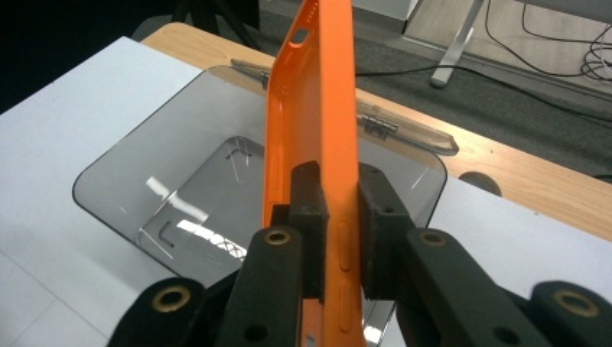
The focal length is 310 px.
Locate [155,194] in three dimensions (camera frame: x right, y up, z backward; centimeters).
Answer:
(-14.7, -2.1, -30.8)

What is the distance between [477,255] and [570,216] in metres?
0.144

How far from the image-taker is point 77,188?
218 mm

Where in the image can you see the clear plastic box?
(114, 180)

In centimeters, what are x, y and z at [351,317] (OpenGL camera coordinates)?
(1.2, -3.7, -7.9)

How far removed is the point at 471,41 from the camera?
1.599m

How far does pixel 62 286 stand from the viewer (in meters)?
0.275

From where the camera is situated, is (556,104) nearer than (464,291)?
No

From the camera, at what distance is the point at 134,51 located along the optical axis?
0.464 metres

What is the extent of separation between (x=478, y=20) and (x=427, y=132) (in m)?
1.722

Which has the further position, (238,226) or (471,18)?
(471,18)

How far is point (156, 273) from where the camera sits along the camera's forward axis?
0.927 ft

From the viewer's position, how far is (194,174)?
0.340m

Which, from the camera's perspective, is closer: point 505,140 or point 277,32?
point 505,140

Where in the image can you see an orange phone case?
(313, 109)

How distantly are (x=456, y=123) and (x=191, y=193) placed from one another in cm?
125.4

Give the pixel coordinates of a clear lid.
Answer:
(403, 130)

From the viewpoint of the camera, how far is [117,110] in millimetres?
396

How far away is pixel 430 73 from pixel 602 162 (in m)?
0.754

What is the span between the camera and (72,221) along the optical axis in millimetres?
309
